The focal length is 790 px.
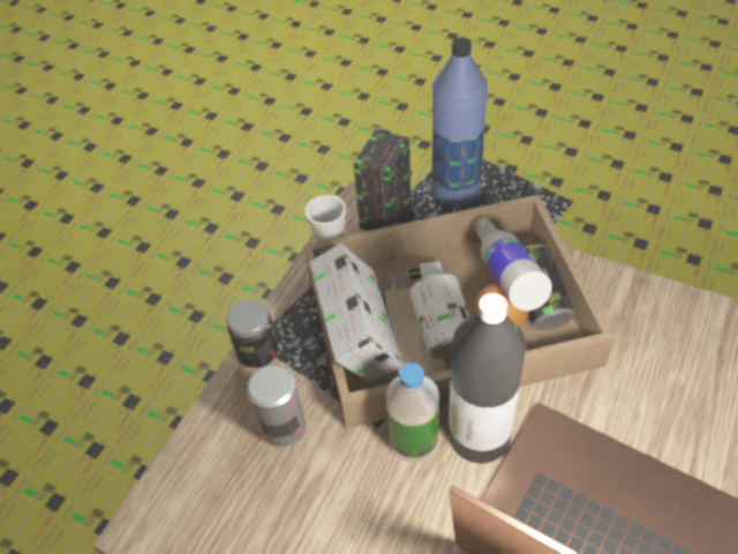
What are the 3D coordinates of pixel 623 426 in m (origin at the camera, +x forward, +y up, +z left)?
(1.118, -0.213, -0.362)

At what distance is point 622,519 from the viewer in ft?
3.348

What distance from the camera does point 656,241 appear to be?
2451mm

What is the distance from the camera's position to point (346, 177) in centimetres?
271.5

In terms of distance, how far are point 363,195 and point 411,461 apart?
0.454m

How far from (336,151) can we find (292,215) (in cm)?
33.3

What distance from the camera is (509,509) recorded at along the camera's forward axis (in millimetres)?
1039

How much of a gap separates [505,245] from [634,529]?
16.58 inches

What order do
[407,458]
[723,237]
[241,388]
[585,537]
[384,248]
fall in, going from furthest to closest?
1. [723,237]
2. [384,248]
3. [241,388]
4. [407,458]
5. [585,537]

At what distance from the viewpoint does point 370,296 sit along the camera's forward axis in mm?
1160

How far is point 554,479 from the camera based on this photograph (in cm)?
106.2

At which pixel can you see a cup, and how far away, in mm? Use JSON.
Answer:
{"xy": [326, 214], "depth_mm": 1334}

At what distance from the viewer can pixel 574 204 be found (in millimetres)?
2570

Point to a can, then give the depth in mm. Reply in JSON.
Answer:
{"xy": [438, 312], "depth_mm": 1134}

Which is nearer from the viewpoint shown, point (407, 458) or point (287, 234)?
point (407, 458)

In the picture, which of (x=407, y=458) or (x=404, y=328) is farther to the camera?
(x=404, y=328)

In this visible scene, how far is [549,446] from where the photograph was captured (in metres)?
1.093

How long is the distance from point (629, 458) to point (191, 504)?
1.978ft

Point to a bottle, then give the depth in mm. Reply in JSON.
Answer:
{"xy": [458, 127], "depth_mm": 1265}

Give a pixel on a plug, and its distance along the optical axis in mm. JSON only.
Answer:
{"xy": [427, 269], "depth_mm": 1273}

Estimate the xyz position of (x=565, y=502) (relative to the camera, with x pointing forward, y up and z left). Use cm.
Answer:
(104.0, -29.8, -26.0)
